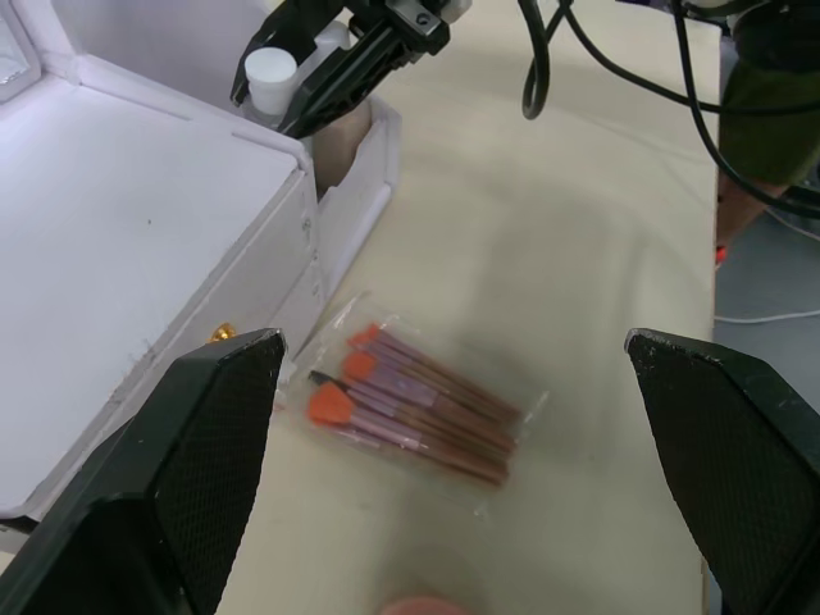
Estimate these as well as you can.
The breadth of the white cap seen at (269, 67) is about 2.1 centimetres.
